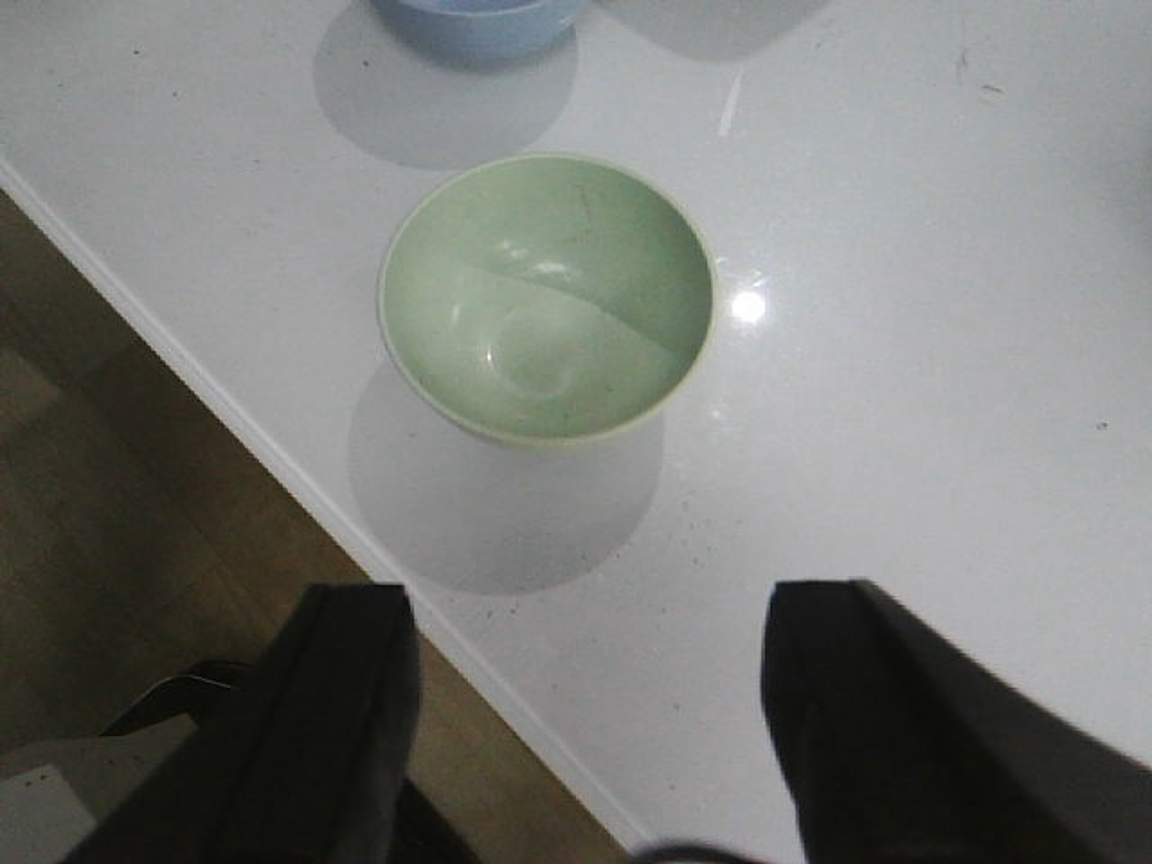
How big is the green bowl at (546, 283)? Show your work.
Actual size ≈ 12.7 cm
Opposite edges: (378, 299), (711, 299)
Size in the image = 711 − 378 = 333 px
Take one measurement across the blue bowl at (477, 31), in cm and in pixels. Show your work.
Actual size ≈ 8.3 cm
Opposite edges: (396, 30), (566, 30)
Size in the image = 566 − 396 = 170 px
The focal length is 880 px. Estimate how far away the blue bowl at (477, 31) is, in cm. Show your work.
Distance = focal length × actual size ÷ size in the image = 880 × 8.3 ÷ 170 = 43.0 cm
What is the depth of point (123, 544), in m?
1.06
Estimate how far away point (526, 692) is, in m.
0.34
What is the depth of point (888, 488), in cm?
38.0
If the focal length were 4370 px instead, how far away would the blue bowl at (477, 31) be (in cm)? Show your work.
Distance = focal length × actual size ÷ size in the image = 4370 × 8.3 ÷ 170 = 213.4 cm
